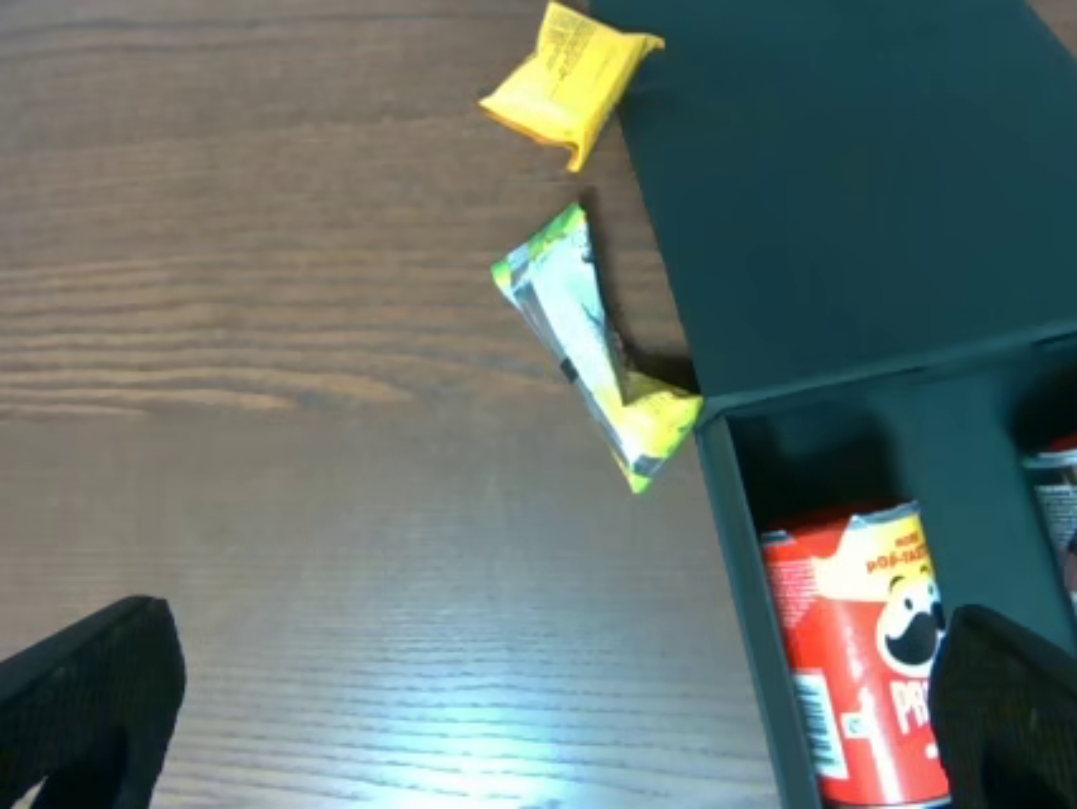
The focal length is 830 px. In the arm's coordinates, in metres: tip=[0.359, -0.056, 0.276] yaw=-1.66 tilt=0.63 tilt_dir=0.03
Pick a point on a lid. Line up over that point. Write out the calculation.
Lid: pixel (916, 203)
Where the gripper would land: (599, 533)
Offset right in the image ≈ 0.129 m
Offset up in the image ≈ 0.134 m
Image right, in the arm's axes = (cos(yaw), sin(yaw)) = (cos(-1.66), sin(-1.66)) = (-0.089, -0.996)
Image up, in the arm's axes = (-sin(yaw), cos(yaw)) = (0.996, -0.089)
Move = offset right · image right + offset up · image up = 0.129 · (-0.089, -0.996) + 0.134 · (0.996, -0.089) = (0.122, -0.140) m
Goal = tip + move = (0.359, -0.056) + (0.122, -0.140) = (0.481, -0.196) m
Distance to move = √(0.122² + (-0.140)²) = 0.186 m
Lined up before the move (within 0.02 m)? 0.186 ≥ 0.02, so no
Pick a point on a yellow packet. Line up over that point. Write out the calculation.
Yellow packet: pixel (557, 97)
Where the gripper would land: (599, 533)
Offset right in the image ≈ -0.019 m
Offset up in the image ≈ 0.197 m
Image right, in the arm's axes = (cos(yaw), sin(yaw)) = (cos(-1.66), sin(-1.66)) = (-0.089, -0.996)
Image up, in the arm's axes = (-sin(yaw), cos(yaw)) = (0.996, -0.089)
Move = offset right · image right + offset up · image up = -0.019 · (-0.089, -0.996) + 0.197 · (0.996, -0.089) = (0.198, 0.001) m
Goal = tip + move = (0.359, -0.056) + (0.198, 0.001) = (0.557, -0.055) m
Distance to move = √(0.198² + 0.001²) = 0.198 m
Lined up before the move (within 0.02 m)? 0.198 ≥ 0.02, so no
